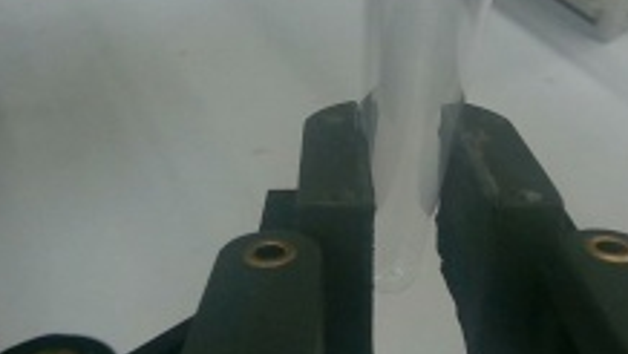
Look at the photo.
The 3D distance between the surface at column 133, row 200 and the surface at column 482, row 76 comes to 14 centimetres.
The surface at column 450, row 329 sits 18 centimetres from the camera.
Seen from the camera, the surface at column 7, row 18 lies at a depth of 31 centimetres.
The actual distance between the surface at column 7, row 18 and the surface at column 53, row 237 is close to 14 centimetres.
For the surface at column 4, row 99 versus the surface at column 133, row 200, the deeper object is the surface at column 4, row 99.
